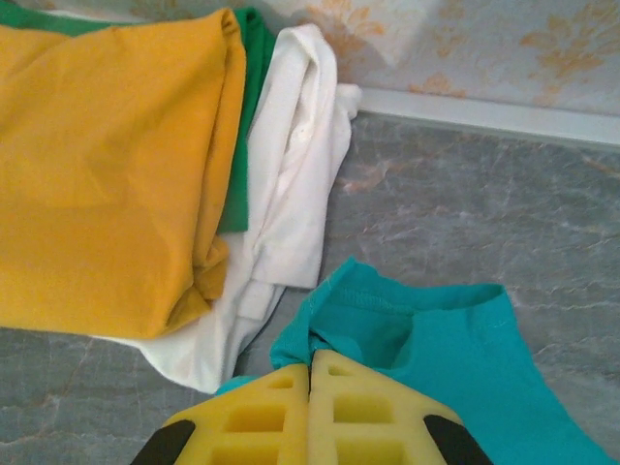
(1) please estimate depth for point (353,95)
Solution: approx. 10.2 inches
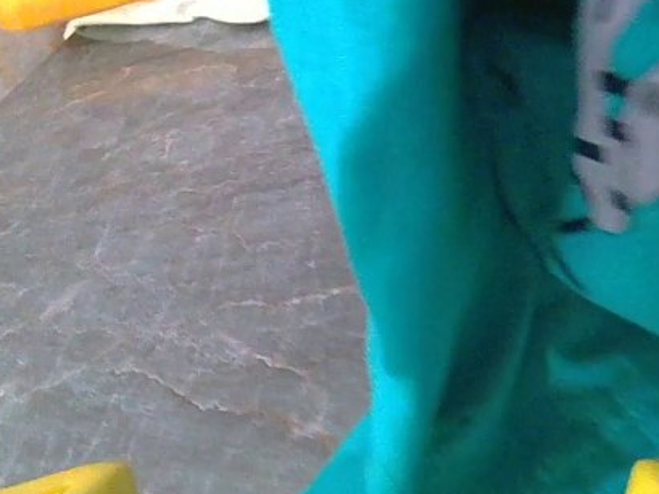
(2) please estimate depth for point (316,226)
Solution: approx. 10.2 inches
